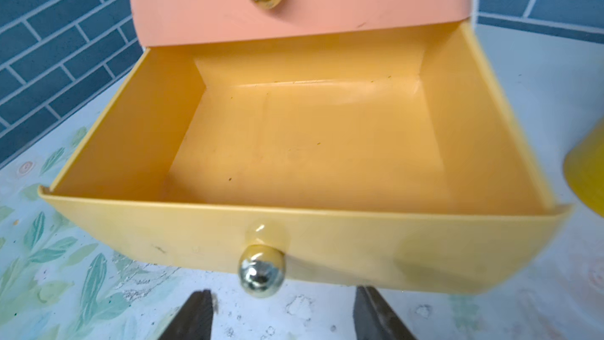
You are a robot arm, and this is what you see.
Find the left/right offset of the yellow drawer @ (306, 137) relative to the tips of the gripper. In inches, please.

Right: 0.9 inches.

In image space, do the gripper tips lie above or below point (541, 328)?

Above.

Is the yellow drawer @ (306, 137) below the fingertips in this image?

No.

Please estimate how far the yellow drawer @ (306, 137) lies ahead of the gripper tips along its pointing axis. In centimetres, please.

13.7 centimetres.

